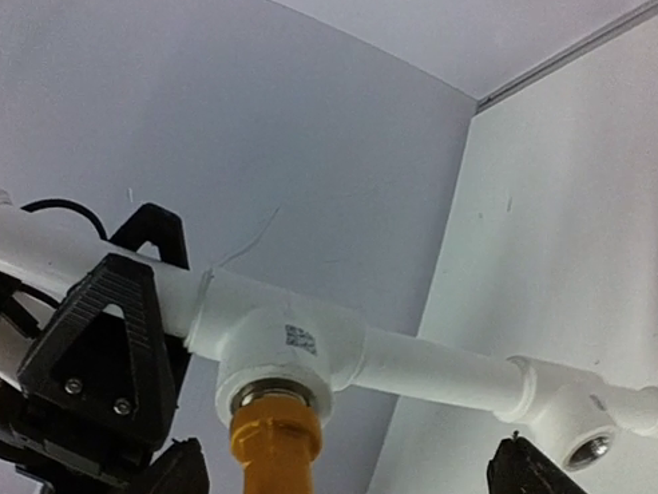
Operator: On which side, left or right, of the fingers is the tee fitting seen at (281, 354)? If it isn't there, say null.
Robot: Left
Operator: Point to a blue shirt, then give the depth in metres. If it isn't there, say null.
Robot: null
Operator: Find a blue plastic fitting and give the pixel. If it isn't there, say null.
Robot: null
